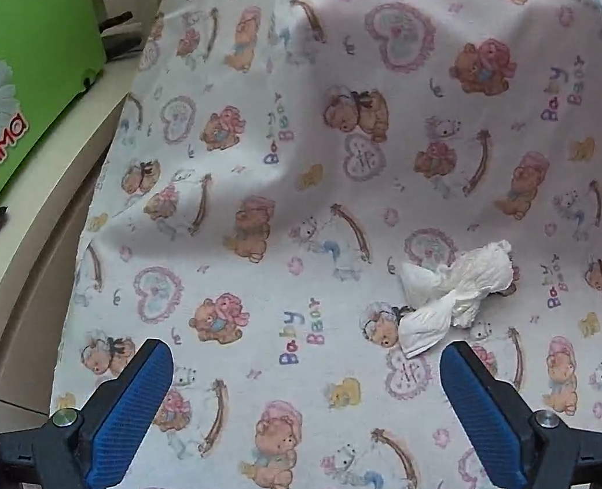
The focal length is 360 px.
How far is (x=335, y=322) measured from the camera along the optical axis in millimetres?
188

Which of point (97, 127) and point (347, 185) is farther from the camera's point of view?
point (97, 127)

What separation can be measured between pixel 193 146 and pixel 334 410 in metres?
0.18

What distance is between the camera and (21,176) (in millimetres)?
249

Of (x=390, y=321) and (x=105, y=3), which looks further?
(x=105, y=3)

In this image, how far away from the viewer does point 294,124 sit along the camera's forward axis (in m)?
0.18

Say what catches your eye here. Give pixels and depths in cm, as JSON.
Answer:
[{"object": "crumpled white tissue", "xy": [455, 291], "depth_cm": 17.7}, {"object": "teddy-bear-print cloth", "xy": [365, 90], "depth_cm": 16.7}]

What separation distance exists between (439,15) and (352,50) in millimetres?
47

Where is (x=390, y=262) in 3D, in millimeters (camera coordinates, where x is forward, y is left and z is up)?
(204, -52, -11)

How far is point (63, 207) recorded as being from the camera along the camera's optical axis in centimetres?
25.0

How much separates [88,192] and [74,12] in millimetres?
190

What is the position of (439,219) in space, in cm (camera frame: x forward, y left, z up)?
(20.1, -8.3, 1.5)

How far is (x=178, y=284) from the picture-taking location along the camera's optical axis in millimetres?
203

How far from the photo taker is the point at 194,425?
6.29 inches

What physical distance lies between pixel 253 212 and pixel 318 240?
4.2 cm

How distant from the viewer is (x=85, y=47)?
28.1cm

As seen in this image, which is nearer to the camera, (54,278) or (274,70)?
(274,70)

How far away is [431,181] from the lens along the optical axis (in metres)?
0.19
